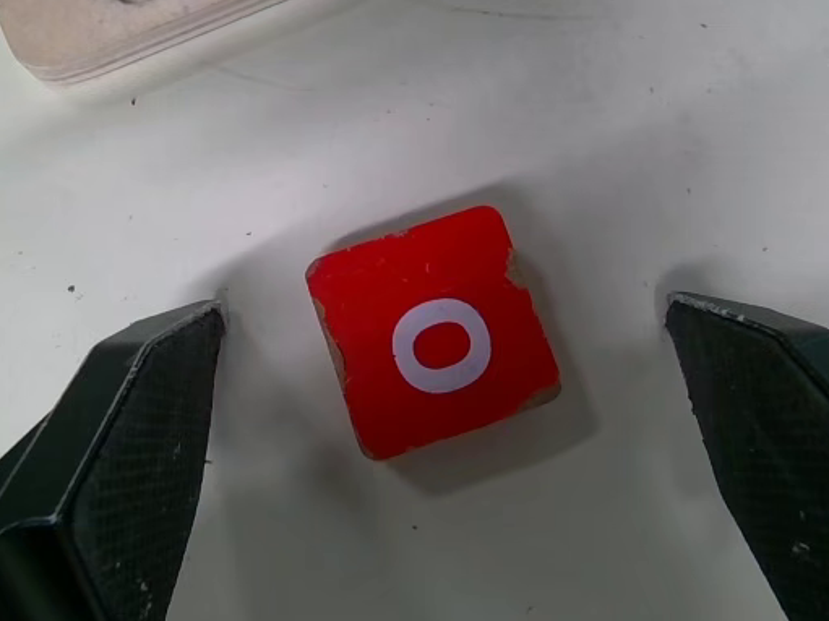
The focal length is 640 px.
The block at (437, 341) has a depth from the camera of 3.8 inches.
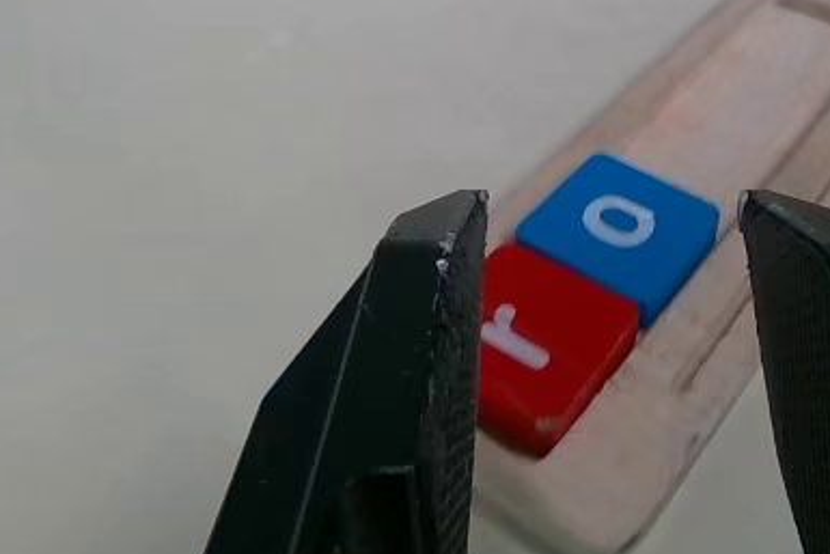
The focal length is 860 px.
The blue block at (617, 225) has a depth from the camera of 6.7 inches.
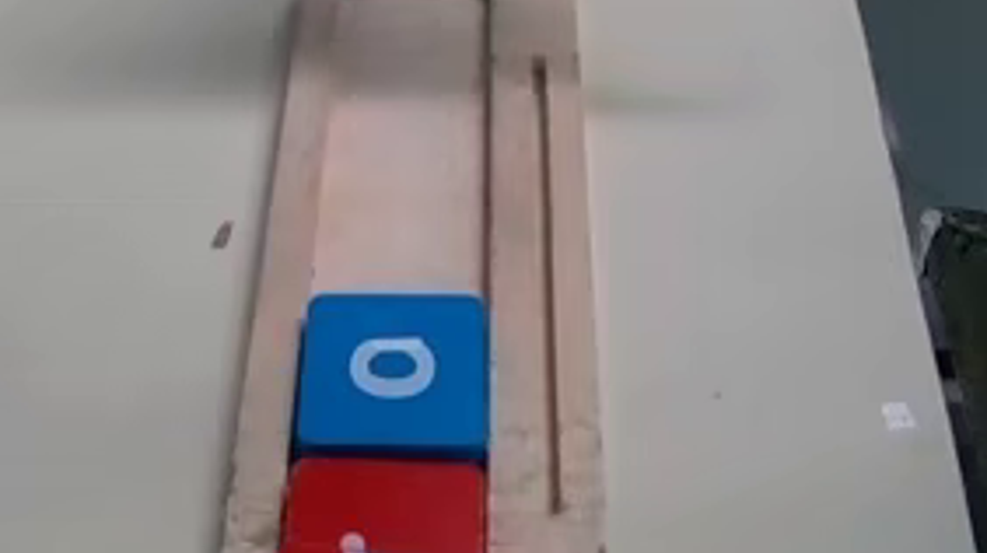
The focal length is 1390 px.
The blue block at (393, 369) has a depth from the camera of 9.2 inches.
